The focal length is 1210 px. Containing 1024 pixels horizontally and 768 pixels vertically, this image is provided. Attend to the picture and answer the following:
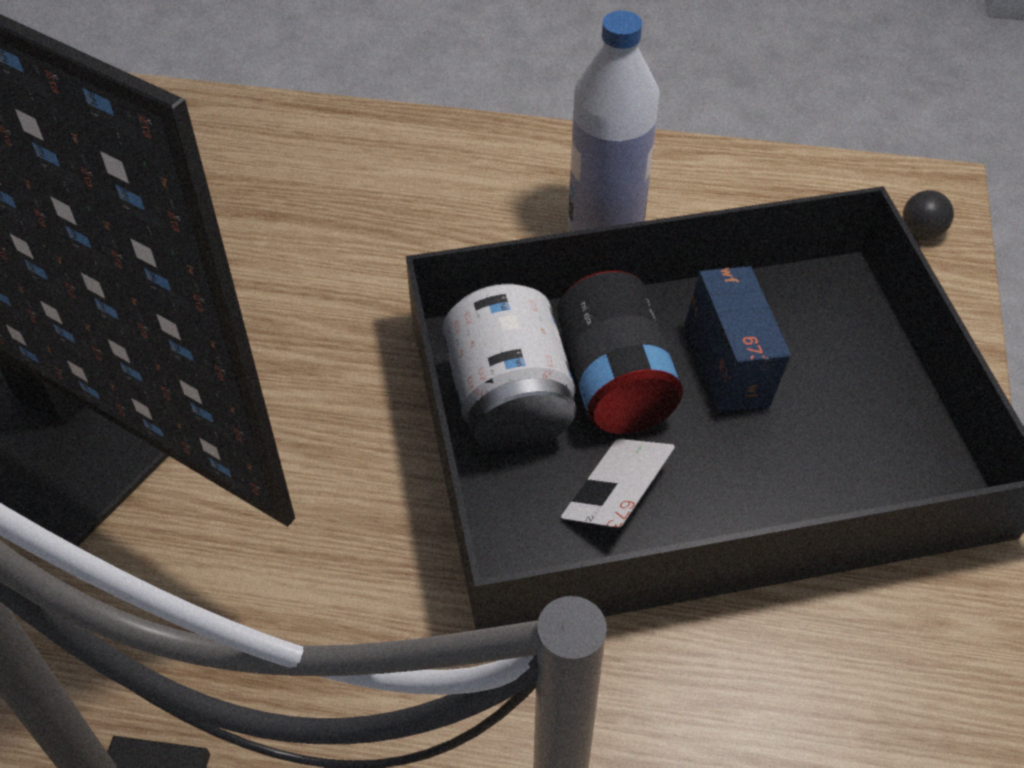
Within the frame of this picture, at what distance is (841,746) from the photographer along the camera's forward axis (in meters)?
0.783

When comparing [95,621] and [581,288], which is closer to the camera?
[95,621]

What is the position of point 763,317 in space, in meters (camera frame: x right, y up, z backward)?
(0.192, 0.051, -0.926)

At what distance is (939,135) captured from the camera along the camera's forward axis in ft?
7.328

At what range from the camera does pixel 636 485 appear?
0.877 metres

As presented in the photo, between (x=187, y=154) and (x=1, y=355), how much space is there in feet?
1.337

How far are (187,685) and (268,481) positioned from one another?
169 millimetres

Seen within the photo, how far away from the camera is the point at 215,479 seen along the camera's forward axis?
0.795 m

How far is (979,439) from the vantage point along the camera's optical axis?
0.905 metres

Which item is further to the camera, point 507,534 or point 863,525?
point 507,534

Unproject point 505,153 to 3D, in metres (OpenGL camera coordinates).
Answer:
(-0.006, 0.217, -1.143)

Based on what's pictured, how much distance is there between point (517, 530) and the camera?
2.890ft

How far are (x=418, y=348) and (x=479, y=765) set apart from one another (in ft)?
1.138

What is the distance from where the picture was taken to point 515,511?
0.891m

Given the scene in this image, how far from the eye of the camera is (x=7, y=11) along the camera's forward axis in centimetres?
248.0

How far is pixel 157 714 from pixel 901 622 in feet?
1.663

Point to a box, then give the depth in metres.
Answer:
(736,339), 0.909 metres

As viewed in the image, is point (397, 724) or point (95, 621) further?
point (397, 724)

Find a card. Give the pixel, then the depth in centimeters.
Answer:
(618,482), 88.8 centimeters
